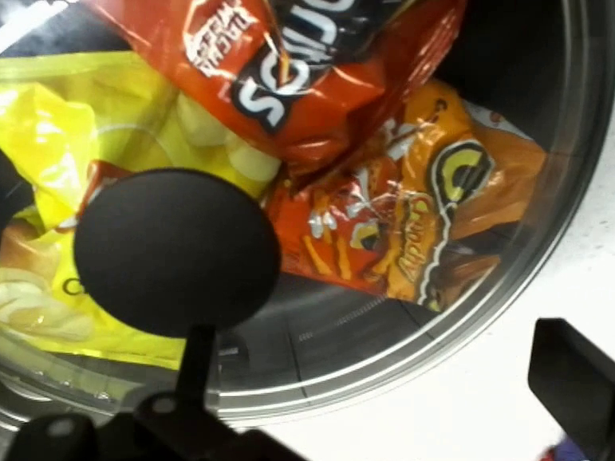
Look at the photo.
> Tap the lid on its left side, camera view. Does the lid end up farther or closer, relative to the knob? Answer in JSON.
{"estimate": "farther"}
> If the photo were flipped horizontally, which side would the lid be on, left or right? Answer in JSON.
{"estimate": "left"}
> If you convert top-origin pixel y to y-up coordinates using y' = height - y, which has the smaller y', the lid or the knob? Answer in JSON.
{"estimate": "the knob"}
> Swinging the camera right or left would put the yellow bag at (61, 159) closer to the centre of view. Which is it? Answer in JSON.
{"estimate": "left"}
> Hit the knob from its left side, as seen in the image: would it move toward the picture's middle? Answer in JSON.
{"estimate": "yes"}
